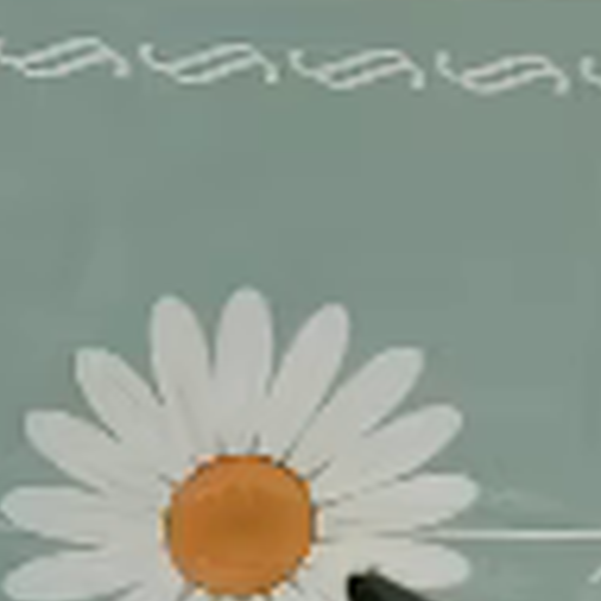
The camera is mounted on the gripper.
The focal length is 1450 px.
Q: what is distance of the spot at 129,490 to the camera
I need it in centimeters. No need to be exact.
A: Looks like 37 cm.
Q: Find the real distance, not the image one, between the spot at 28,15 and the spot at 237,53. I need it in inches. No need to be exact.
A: They're about 2 in apart.
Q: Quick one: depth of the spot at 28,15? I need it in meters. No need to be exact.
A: Around 0.34 m.
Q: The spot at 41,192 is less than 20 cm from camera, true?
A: Nope
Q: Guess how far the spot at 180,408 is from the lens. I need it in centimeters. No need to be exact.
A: The spot at 180,408 sits about 37 cm away.
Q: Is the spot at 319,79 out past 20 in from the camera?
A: Nope
